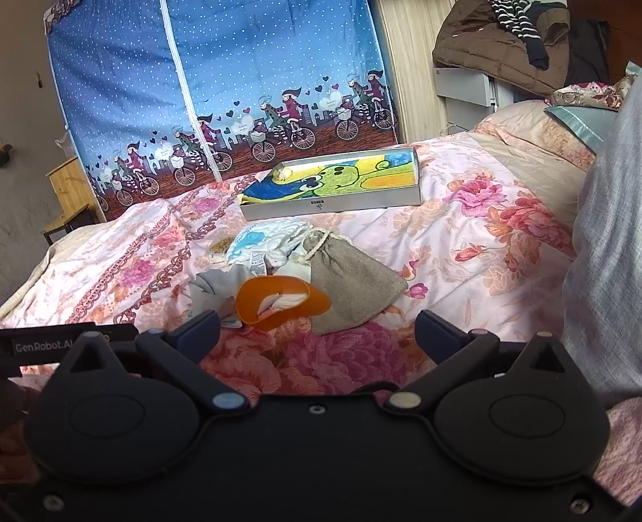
What's the depth of pixel (488, 361) in this frame? I need it in centimetres. -> 7.6 cm
Farther one, pixel (368, 205) or pixel (137, 70)? -> Pixel (137, 70)
what is distance of pixel (188, 153) to the camera
I need it in centimetres. -> 117.6 cm
